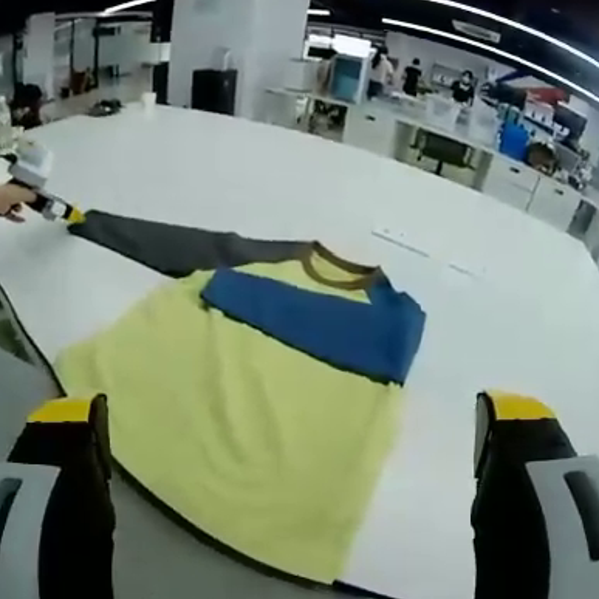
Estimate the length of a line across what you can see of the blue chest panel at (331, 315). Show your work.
Physical span: about 30.9 cm
Edge pixels: (212, 279), (420, 342)
Apparent span = sqrt((420 - 212)^2 + (342 - 279)^2) = 217 px
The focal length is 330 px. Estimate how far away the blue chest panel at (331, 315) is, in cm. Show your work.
Depth = focal length * physical span / apparent span = 330 * 30.9 / 217 = 47.0 cm
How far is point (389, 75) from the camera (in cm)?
419.8
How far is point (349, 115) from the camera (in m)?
2.386
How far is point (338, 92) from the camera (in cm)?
243.2
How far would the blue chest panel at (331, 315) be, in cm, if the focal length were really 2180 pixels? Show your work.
Depth = focal length * physical span / apparent span = 2180 * 30.9 / 217 = 310.4 cm
